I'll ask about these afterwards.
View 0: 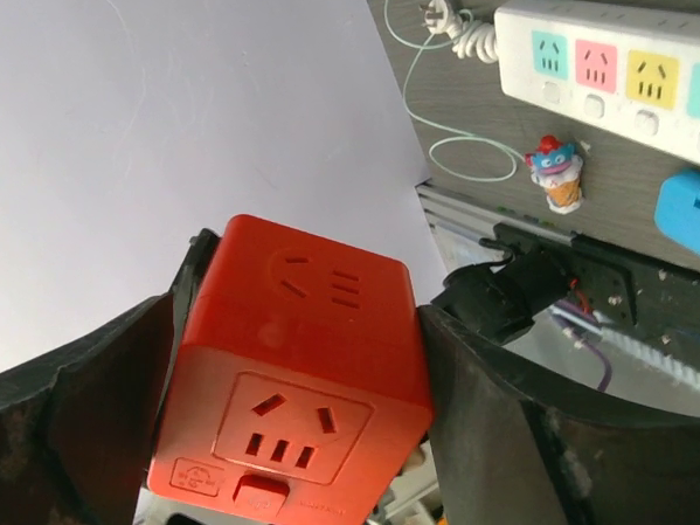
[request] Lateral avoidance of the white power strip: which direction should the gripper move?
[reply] left
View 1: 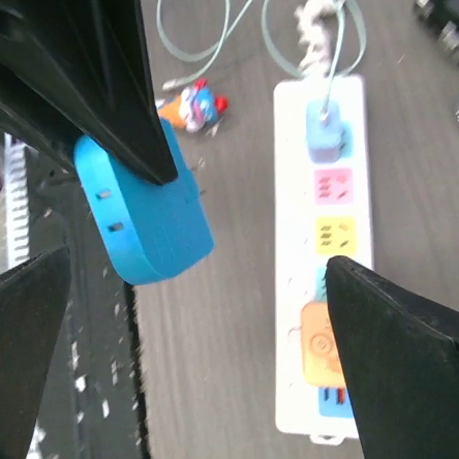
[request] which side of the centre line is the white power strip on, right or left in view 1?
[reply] right
